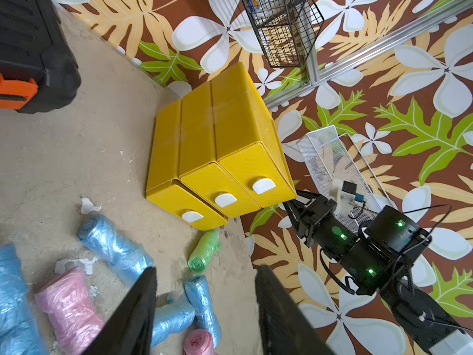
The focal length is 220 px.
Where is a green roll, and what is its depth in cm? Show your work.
Location: (208, 244)
Opposite edges: (191, 270), (218, 231)
Size in the image = sqrt((218 - 191)^2 + (270 - 231)^2) = 47 px
Real size: about 10.2 cm
Distance from the camera = focal length * real size / size in the image = 220 * 10.2 / 47 = 47.7 cm
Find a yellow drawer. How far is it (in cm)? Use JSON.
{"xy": [204, 177], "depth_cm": 36.1}
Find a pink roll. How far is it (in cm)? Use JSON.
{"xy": [62, 298], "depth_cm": 21.4}
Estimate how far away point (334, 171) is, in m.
0.709
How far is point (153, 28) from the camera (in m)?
0.504
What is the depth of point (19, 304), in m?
0.185
